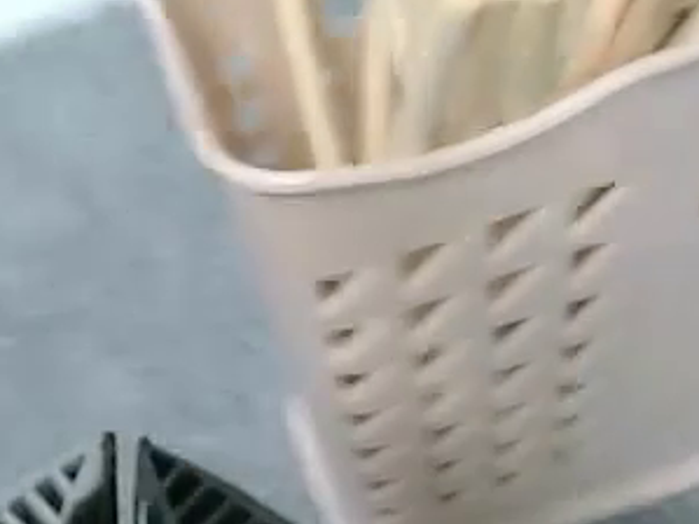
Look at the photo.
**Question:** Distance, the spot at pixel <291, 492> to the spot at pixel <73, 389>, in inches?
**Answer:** 2.9

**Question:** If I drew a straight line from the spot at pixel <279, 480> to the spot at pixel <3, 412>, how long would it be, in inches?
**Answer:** 3.5

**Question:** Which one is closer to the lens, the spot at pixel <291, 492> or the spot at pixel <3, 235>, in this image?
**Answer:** spot at pixel <291, 492>

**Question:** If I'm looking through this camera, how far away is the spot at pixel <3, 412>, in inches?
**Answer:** 12.5

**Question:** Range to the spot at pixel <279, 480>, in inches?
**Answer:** 11.9

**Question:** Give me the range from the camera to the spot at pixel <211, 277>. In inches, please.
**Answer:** 13.5

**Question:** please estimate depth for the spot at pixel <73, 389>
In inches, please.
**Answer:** 12.6

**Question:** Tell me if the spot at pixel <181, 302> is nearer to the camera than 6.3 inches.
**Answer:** No

